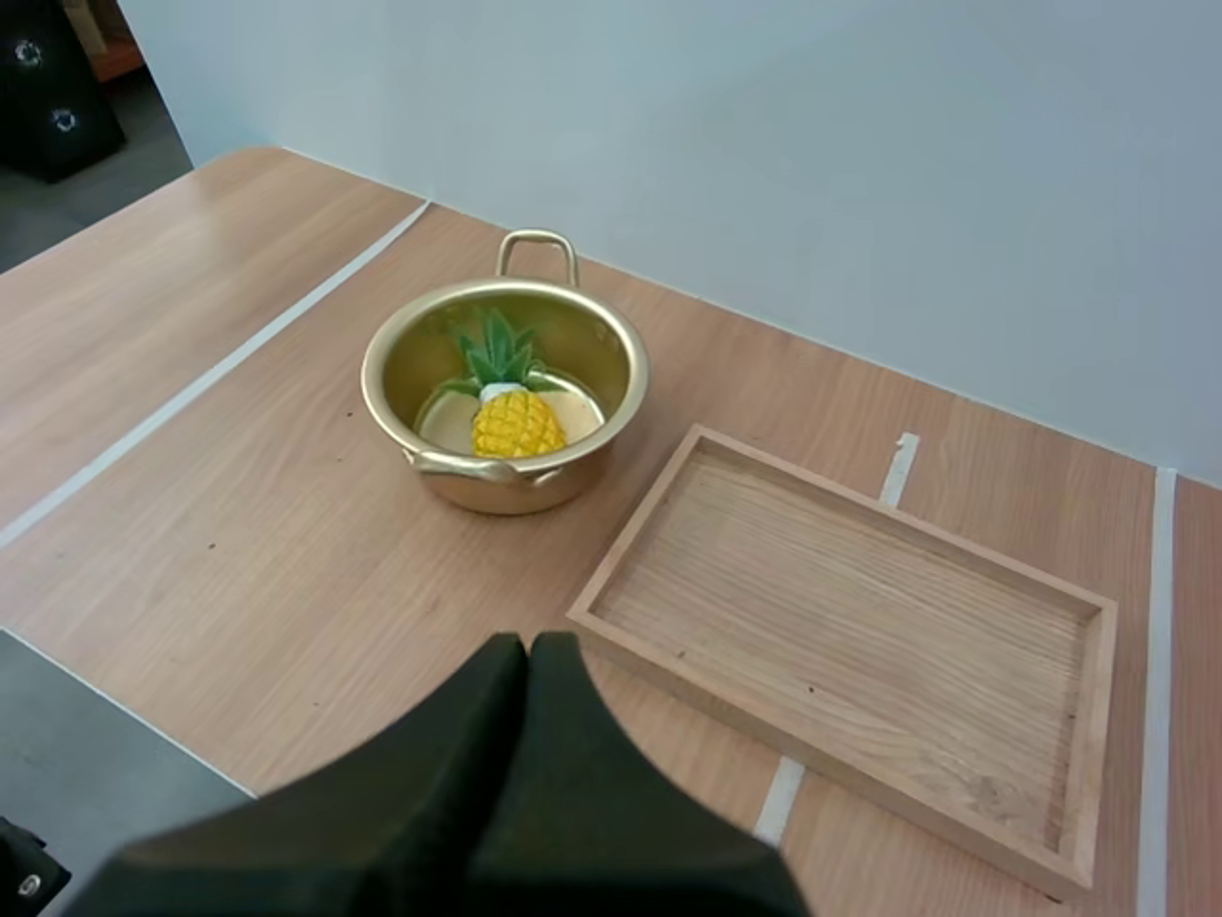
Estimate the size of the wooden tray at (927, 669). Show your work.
Real span ~ 26.0 cm
Edge pixels: (636, 514), (1102, 759)
Span in the image = sqrt((1102 - 636)**2 + (759 - 514)**2) = 526 px
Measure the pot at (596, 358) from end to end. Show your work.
Real span ~ 16.0 cm
Edge pixels: (440, 289), (588, 485)
Span in the image = sqrt((588 - 440)**2 + (485 - 289)**2) = 246 px
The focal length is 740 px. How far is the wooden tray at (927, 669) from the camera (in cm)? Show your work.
Distance from the camera = focal length * real span / span in the image = 740 * 26.0 / 526 = 36.6 cm
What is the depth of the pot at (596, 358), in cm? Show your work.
Distance from the camera = focal length * real span / span in the image = 740 * 16.0 / 246 = 48.1 cm
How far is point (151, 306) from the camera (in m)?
0.554
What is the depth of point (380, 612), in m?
0.405
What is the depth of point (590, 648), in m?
0.394
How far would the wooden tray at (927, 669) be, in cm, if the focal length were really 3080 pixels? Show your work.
Distance from the camera = focal length * real span / span in the image = 3080 * 26.0 / 526 = 152.2 cm
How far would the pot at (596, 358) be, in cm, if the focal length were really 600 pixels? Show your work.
Distance from the camera = focal length * real span / span in the image = 600 * 16.0 / 246 = 39.0 cm
